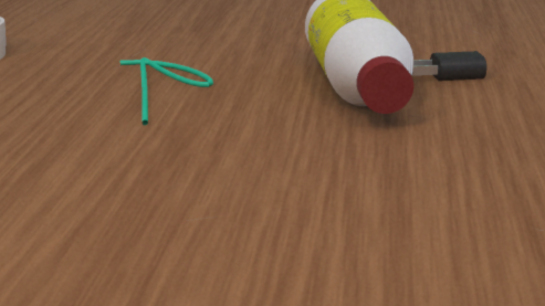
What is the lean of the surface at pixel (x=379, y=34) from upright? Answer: 63 deg
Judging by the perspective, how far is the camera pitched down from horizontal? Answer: 23 deg
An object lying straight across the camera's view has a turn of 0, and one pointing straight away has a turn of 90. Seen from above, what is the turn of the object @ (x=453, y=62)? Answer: 7 deg
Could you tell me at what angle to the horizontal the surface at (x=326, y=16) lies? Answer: 45 deg
